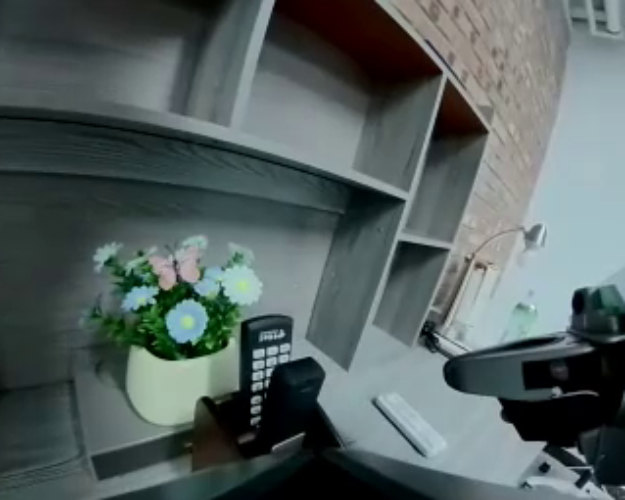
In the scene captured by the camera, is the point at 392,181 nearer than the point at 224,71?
No

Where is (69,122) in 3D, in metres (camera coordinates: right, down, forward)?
(-0.237, -0.137, 0.245)

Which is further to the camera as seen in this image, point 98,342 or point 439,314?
point 439,314

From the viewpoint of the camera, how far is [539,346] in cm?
17.9

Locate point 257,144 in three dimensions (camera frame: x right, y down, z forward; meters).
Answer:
(-0.051, -0.101, 0.278)

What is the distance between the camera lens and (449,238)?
0.66m

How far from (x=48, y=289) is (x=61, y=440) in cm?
17.9

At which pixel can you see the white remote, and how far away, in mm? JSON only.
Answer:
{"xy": [410, 426], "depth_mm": 393}

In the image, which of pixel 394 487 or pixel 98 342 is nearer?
pixel 394 487

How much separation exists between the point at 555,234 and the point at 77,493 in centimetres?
221.2

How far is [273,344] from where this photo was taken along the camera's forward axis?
0.819 ft

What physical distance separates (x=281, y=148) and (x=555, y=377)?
298mm

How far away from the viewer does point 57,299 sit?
297mm

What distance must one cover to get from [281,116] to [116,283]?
322 mm

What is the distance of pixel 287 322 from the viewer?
0.26 metres

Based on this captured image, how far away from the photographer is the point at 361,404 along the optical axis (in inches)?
17.50

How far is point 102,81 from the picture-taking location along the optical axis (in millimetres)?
277

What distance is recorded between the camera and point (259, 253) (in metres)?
0.49
